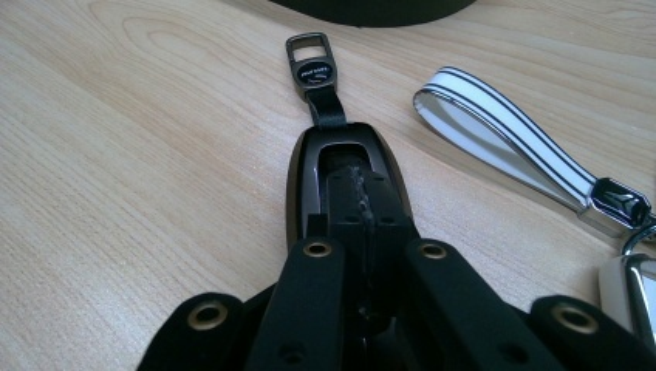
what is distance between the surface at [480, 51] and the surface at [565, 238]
99 millimeters
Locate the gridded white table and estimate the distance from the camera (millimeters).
gridded white table not found
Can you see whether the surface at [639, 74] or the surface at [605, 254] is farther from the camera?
the surface at [639, 74]
